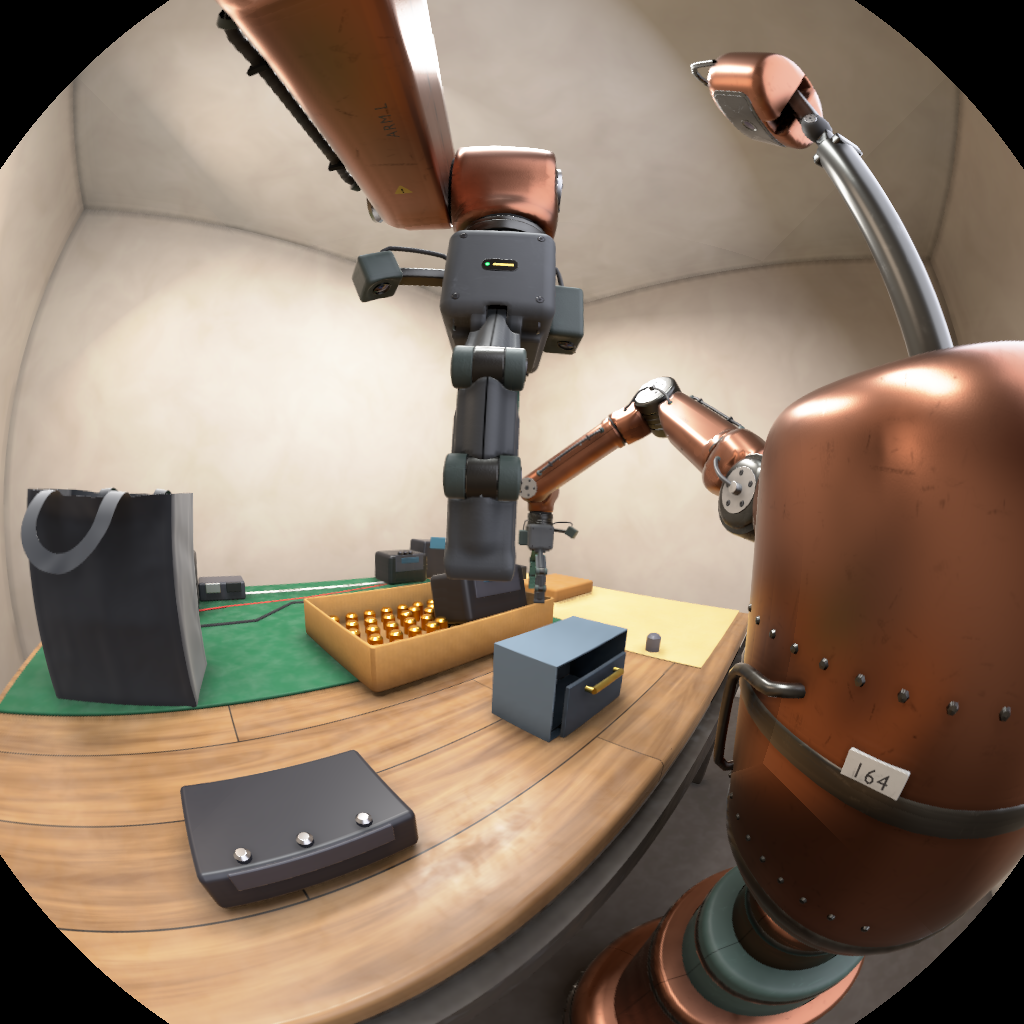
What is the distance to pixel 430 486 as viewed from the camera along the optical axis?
2.602 metres

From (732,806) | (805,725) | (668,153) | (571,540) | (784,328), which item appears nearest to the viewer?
(805,725)

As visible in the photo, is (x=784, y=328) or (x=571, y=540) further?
(x=571, y=540)

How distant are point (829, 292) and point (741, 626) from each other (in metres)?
2.042

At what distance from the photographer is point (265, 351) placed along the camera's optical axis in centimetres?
165.7

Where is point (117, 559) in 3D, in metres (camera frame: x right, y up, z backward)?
(-0.568, -0.068, -0.313)

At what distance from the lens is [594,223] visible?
160.2cm

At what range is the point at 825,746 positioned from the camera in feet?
0.433

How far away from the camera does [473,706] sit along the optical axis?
0.567 meters

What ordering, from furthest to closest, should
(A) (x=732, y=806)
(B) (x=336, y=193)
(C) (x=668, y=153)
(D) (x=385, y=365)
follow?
(D) (x=385, y=365) > (B) (x=336, y=193) > (C) (x=668, y=153) > (A) (x=732, y=806)

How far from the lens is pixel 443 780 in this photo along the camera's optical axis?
371mm

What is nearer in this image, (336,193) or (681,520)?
(336,193)

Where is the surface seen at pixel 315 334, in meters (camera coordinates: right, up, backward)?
(-1.199, 1.083, -1.869)

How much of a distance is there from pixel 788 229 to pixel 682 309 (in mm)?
932

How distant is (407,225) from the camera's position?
211mm

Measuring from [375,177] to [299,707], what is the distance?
66.6 cm

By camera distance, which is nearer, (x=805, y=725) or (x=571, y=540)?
(x=805, y=725)

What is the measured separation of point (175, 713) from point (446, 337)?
2.796m

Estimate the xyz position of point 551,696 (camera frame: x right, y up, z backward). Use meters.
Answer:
(0.055, -0.255, -0.469)

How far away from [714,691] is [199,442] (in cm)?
233.9

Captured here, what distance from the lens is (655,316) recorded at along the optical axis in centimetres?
215.8

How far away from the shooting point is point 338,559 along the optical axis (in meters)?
2.109

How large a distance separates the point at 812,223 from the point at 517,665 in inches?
96.50
